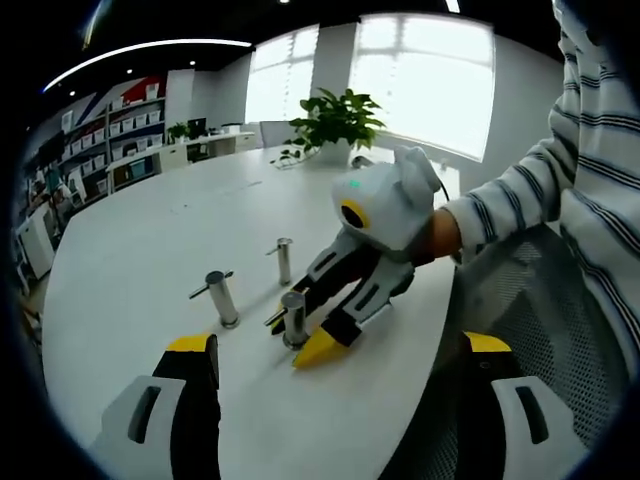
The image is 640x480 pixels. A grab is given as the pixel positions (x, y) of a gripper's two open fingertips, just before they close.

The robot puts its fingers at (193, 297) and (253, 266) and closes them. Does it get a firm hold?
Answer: No

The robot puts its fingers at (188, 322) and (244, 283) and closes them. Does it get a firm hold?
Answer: Yes

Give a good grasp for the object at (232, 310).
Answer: [[187, 329], [246, 279]]

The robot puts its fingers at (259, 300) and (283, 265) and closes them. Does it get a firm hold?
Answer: No

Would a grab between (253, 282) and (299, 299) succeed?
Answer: No

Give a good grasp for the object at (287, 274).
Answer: [[264, 255], [304, 268]]

